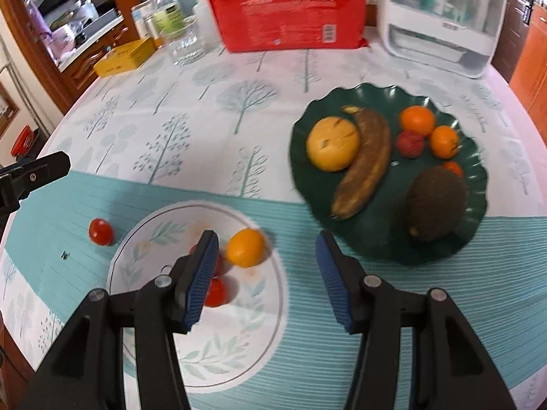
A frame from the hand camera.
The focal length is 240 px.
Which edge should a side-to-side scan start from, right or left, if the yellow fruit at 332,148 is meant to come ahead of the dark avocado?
Left.

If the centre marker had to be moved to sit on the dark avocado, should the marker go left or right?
Right.

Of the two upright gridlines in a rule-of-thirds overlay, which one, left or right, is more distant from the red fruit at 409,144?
Left.

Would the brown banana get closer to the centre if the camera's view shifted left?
No.

